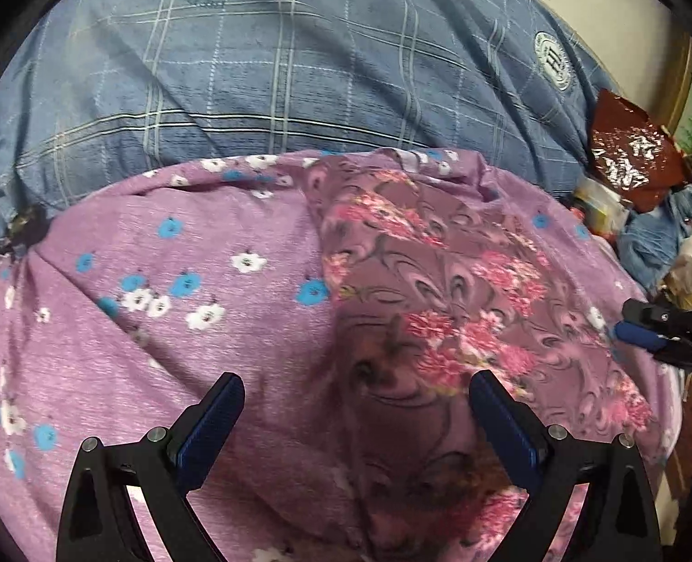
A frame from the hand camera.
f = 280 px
Q1. I need to know which of the blue plaid bedcover located at column 307, row 72 and the point at column 173, row 280 is farther from the camera. Answer in JSON.
A1. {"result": "blue plaid bedcover located at column 307, row 72"}

Q2. Relative to the camera, is the point at column 267, row 178 farther off than the point at column 401, row 416? Answer in JSON.
A2. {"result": true}

Q3. What is the distance between the camera and the point at column 501, row 374? In cm, please. Answer in JSON.
A3. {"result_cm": 11.8}

Q4. Report the depth difference of the point at column 506, row 229 with respect to the point at column 305, row 504. In cm, please. Answer in JSON.
A4. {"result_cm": 14.7}

Q5. How far away from the viewer does the point at column 351, row 445 sit? In cm, please. Answer in JSON.
A5. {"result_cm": 10.4}

Q6. Please determine how far apart the blue plaid bedcover located at column 307, row 72 and the point at column 501, row 374 are. In cm, please. Answer in JSON.
A6. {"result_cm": 30.4}

Q7. Can you measure the point at column 506, row 229 to the point at column 267, row 178? In cm, please. Answer in JSON.
A7. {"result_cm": 23.2}

Q8. From the point at column 305, row 504, how far is the point at column 351, row 445? In cm, please. Answer in JSON.
A8. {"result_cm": 3.4}

